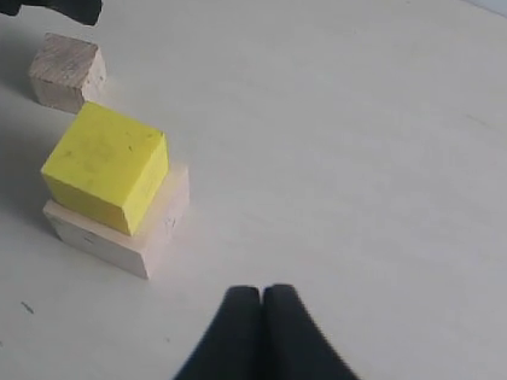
The estimated depth of the smallest pale cube at (66, 72) from the camera is 21.2 in.
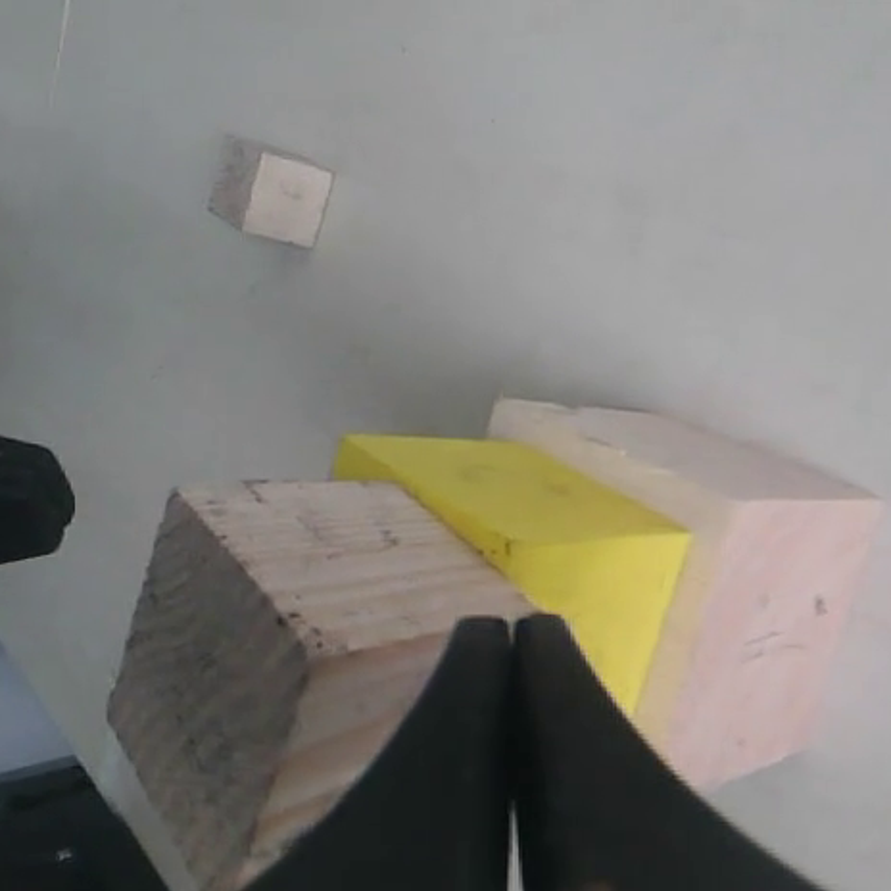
The estimated depth of the smallest pale cube at (269, 192) from the camera is 18.1 in.
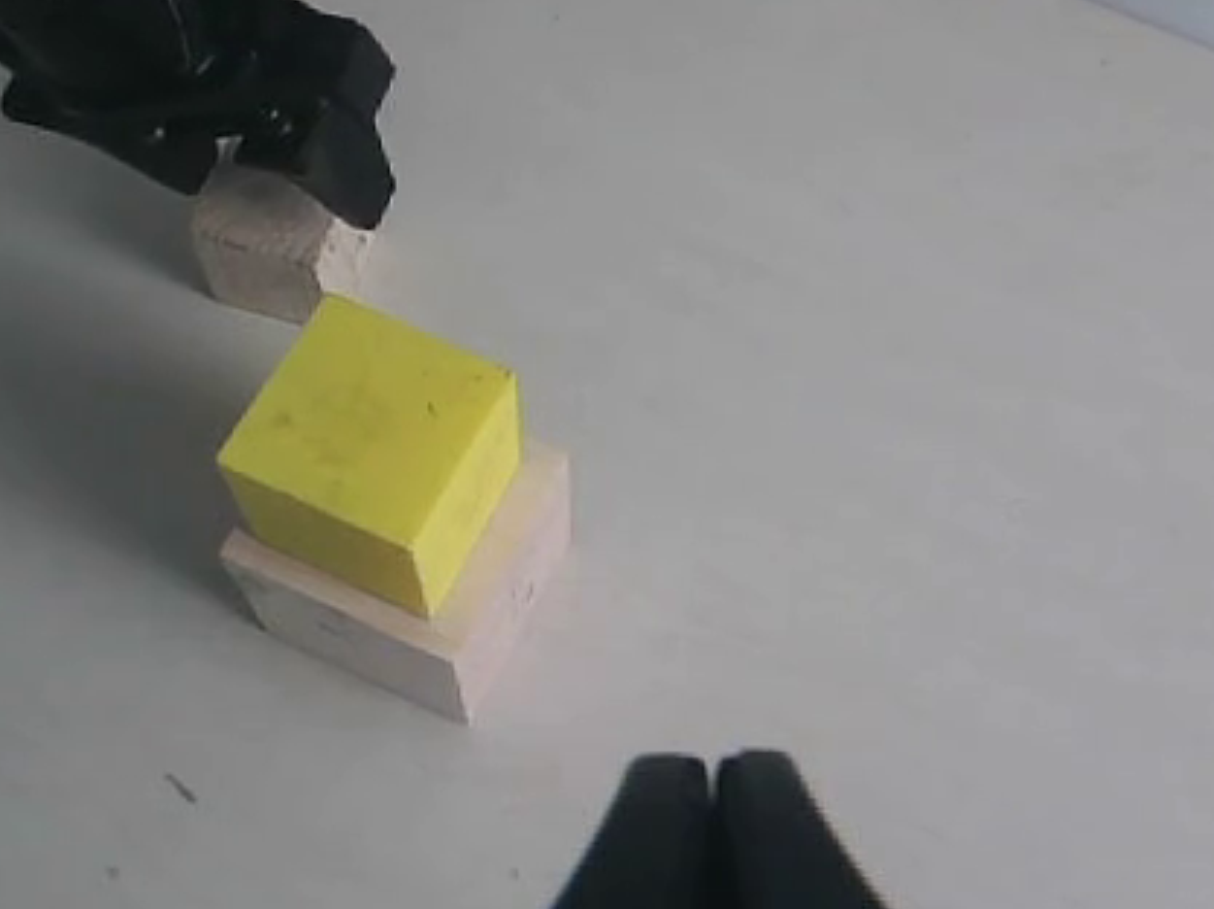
The estimated depth of the pale wooden block at (275, 249) from the camera is 20.9 in.
